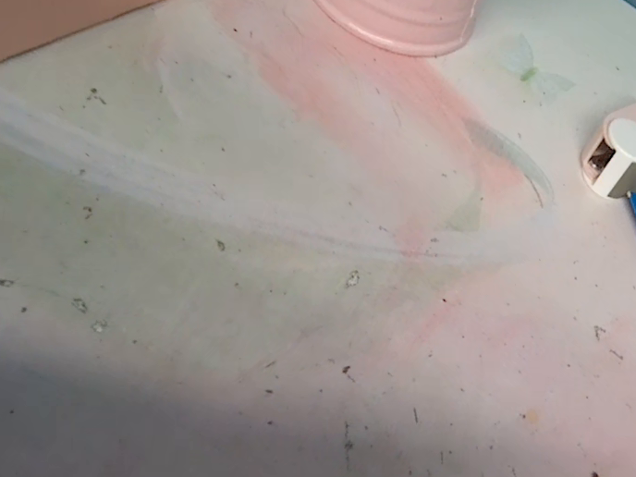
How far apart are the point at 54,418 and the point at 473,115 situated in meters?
0.217

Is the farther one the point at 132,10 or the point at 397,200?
the point at 132,10

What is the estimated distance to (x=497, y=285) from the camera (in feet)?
0.851

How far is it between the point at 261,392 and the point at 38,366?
0.210 ft

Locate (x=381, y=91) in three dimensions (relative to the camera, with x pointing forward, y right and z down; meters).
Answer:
(0.311, 0.033, -0.062)

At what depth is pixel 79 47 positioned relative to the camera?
0.289 m

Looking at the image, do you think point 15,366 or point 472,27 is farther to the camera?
point 472,27

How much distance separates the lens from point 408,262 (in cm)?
25.8

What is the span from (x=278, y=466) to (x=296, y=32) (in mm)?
193

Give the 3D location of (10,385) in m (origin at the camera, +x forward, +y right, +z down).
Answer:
(0.209, -0.086, 0.043)

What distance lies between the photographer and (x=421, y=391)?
0.226 meters

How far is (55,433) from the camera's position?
202 millimetres

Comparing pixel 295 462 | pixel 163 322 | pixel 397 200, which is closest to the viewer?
pixel 295 462

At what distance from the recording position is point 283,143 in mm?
282

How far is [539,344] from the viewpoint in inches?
9.68

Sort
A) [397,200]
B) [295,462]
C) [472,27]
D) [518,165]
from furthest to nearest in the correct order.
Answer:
1. [472,27]
2. [518,165]
3. [397,200]
4. [295,462]

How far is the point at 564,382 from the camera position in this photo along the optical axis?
23.7 centimetres

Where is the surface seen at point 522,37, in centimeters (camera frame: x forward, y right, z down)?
(35.9, 11.7, -10.4)

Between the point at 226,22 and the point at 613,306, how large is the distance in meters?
0.208

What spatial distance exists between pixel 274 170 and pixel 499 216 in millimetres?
99

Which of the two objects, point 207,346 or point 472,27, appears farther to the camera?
point 472,27

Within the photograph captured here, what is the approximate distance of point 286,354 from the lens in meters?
0.227

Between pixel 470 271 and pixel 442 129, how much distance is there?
7.4 centimetres
